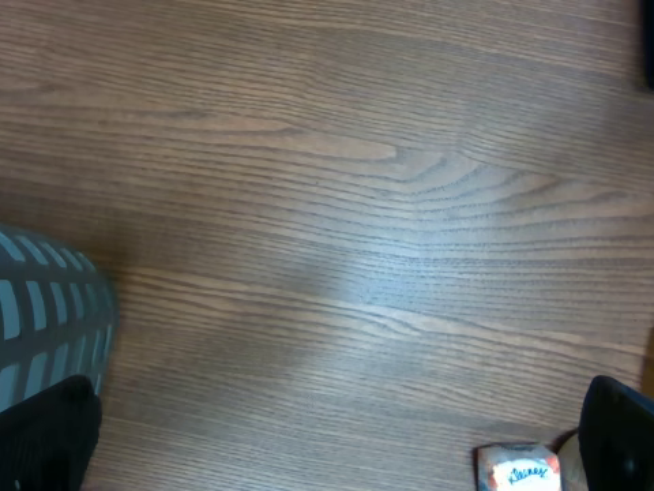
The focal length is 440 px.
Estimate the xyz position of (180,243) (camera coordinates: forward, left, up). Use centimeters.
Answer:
(33.0, 11.0, 0.2)

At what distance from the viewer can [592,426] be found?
0.09 m

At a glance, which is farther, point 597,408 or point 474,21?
point 474,21

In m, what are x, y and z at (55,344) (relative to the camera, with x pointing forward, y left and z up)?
(0.201, 0.126, -0.046)

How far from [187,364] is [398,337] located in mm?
159

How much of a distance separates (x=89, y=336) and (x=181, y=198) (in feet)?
0.41

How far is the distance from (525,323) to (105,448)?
1.080 ft

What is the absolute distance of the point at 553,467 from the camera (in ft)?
1.03

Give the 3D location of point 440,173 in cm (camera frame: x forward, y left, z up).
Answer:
(34.5, -8.8, 5.5)

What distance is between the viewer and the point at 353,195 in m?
0.34

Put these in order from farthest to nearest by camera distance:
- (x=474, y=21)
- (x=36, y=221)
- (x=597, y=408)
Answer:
(x=474, y=21) → (x=36, y=221) → (x=597, y=408)

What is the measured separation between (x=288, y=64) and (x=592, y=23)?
248mm

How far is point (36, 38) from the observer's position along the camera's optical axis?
329mm

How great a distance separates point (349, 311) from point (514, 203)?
0.15 meters

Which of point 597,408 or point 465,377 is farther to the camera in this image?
point 465,377

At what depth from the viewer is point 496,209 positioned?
1.137 ft

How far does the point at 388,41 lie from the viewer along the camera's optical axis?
0.35 m

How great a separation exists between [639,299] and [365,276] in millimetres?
218

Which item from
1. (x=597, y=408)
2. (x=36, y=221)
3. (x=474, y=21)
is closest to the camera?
(x=597, y=408)

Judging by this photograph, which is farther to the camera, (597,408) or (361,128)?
(361,128)

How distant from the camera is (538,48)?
356mm

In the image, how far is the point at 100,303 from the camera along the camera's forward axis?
0.27m

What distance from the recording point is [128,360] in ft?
1.06
